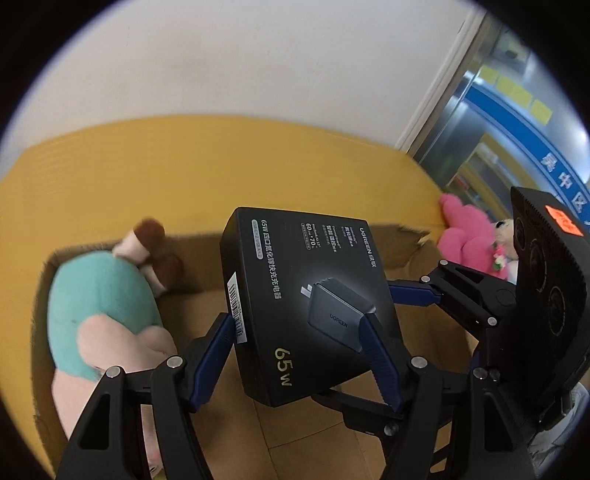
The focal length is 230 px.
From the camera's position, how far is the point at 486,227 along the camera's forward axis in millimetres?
383

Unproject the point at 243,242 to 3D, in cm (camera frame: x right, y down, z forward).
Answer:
(-2.6, -0.7, 10.9)

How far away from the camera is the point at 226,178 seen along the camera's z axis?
0.334 m

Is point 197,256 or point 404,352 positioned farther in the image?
point 197,256

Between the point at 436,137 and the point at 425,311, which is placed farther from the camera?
the point at 436,137

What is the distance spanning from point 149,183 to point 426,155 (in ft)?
3.084

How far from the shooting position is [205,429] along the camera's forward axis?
138mm

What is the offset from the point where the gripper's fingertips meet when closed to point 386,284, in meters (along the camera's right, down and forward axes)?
(0.060, -0.016, 0.011)

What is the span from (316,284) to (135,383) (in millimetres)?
97

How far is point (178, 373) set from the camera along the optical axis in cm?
6.6

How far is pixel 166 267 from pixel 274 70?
535 mm

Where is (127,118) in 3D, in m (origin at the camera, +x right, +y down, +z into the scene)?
(-0.432, -0.349, 0.374)

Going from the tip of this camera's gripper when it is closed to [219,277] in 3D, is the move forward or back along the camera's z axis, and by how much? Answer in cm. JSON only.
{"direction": "forward", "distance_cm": 7.9}

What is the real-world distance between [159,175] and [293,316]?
12.79 inches

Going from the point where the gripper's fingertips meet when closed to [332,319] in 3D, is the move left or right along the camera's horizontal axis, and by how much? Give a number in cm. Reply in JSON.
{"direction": "right", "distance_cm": 1.8}

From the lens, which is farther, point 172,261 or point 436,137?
point 436,137

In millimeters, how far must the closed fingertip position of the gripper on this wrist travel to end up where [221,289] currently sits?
119

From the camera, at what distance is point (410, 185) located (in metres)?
0.560

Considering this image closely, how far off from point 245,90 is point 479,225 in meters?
0.643

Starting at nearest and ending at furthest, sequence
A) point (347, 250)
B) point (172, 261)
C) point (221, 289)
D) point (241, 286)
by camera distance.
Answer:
point (241, 286)
point (347, 250)
point (172, 261)
point (221, 289)

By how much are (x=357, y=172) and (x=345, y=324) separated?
449 millimetres

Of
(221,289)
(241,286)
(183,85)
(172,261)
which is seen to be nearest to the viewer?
(241,286)

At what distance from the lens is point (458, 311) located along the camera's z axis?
0.116 meters

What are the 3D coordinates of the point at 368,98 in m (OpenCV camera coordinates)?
(0.218, -0.479, 0.543)

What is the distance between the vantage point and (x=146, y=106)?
377 millimetres

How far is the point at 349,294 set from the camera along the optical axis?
11.8 centimetres

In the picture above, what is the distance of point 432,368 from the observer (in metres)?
0.066
